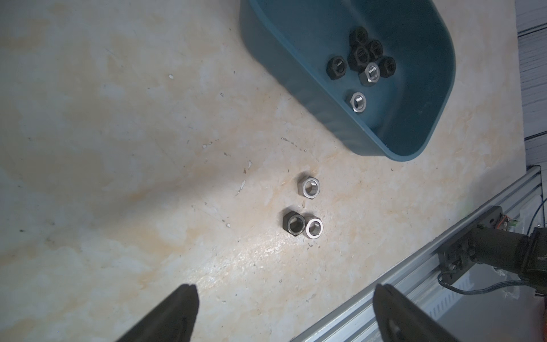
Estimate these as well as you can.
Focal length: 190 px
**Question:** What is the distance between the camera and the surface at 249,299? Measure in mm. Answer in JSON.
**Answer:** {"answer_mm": 214}

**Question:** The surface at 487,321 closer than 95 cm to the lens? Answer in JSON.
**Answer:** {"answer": true}

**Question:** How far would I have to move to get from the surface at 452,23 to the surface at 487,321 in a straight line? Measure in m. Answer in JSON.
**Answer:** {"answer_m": 0.572}

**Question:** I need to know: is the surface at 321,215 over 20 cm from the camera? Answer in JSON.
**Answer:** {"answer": true}

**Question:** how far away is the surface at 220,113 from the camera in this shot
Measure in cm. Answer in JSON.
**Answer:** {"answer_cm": 19.4}

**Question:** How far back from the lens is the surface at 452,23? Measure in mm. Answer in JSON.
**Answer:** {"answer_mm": 322}

